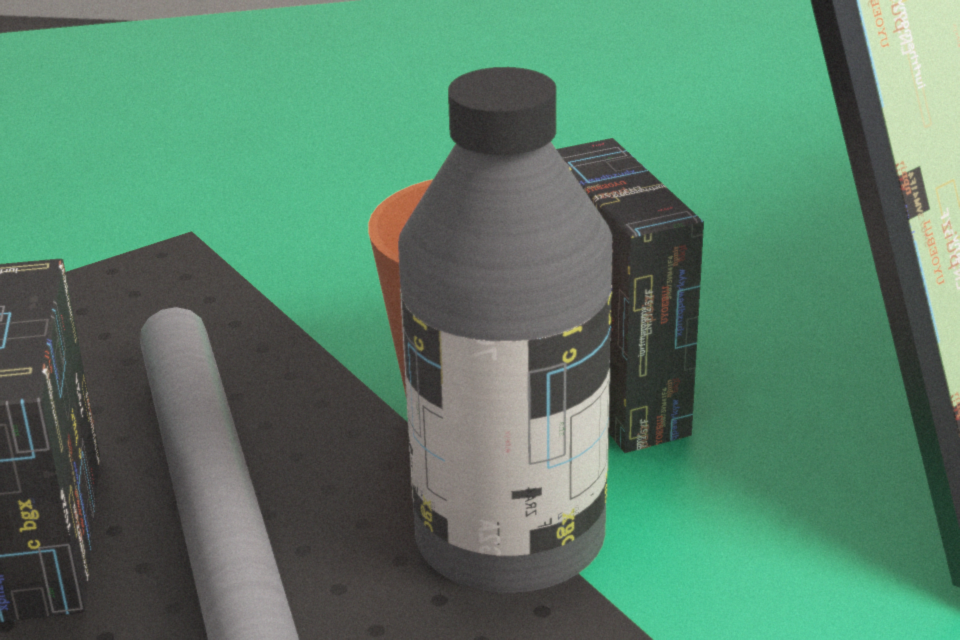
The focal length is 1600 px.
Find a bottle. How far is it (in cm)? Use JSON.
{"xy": [506, 345], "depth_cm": 44.8}
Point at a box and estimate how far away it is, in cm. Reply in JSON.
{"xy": [646, 294], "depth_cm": 52.7}
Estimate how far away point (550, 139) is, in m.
0.441
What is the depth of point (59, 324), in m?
0.498
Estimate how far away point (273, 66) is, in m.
0.857
